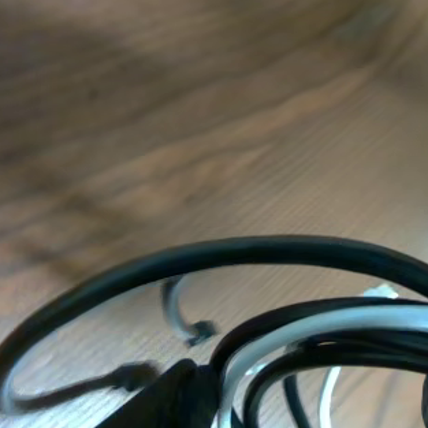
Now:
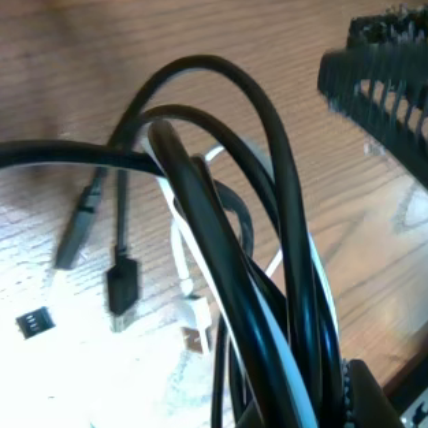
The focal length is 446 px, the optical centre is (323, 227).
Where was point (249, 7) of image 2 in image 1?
[241, 196]
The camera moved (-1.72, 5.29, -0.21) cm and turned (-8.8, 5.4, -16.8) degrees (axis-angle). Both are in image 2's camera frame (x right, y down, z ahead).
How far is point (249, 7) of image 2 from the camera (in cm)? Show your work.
Match in image 1: (241, 196)
Lens distortion: small
Corrected for the turn = (241, 196) rotated by (8.8, -5.4, 16.8) degrees = (218, 95)
Shift in y = 95 - 7 = 88 px
Pixels from centre = 95 - 227 = -132 px
Depth = (focal length × move down - pixels from centre × move ahead) / shift = (446 × 5.29 - (-132) × (-0.21)) / 88 = (2359.34 - 27.72) / 88 = 2331.62 / 88 = 26.5 cm
